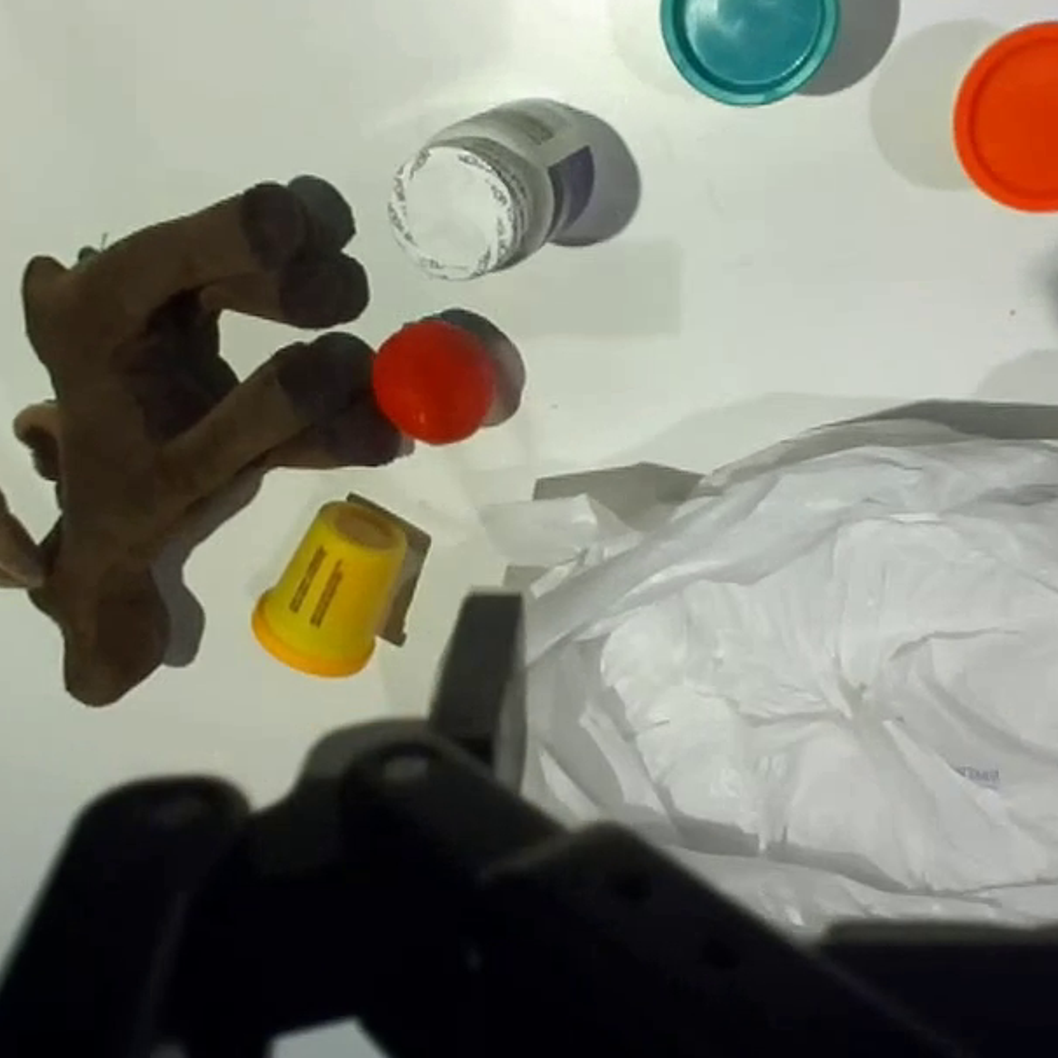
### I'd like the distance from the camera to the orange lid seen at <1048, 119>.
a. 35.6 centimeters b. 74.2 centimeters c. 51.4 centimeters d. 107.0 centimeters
a

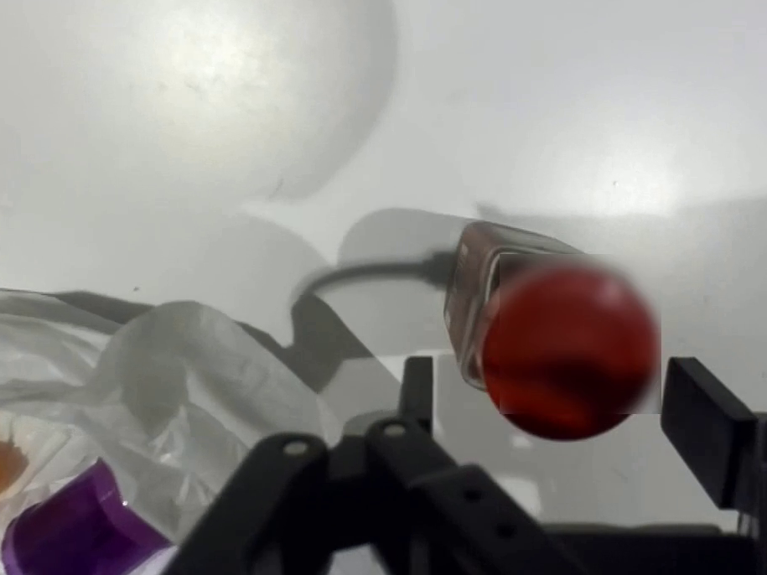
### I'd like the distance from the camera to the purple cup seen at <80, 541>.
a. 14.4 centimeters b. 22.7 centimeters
b

